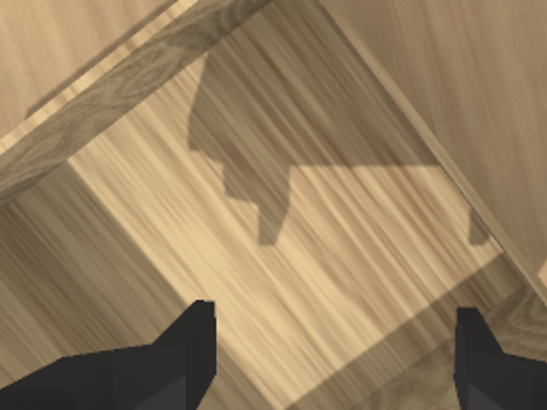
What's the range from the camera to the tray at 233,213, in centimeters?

18.0

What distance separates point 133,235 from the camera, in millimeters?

187

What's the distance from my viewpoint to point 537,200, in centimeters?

16.5

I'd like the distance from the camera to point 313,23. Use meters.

0.162

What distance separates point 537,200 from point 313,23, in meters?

0.091

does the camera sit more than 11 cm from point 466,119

Yes

